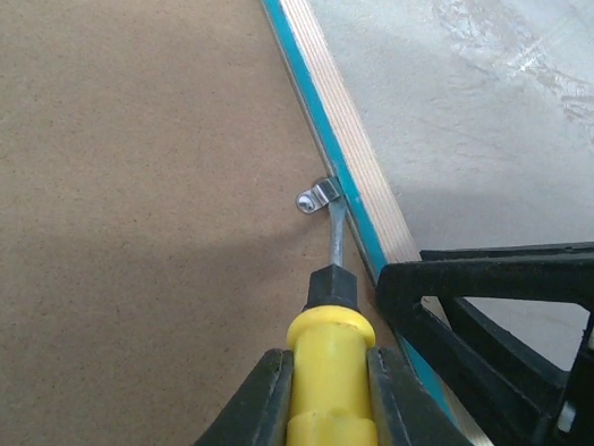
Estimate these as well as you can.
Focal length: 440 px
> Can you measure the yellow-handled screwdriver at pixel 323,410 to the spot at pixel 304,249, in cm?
Around 7.7 centimetres
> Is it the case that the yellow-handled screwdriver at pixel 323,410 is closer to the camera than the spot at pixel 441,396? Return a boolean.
True
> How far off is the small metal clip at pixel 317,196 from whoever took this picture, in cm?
Around 16.0 centimetres
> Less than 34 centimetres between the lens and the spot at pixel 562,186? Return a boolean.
True
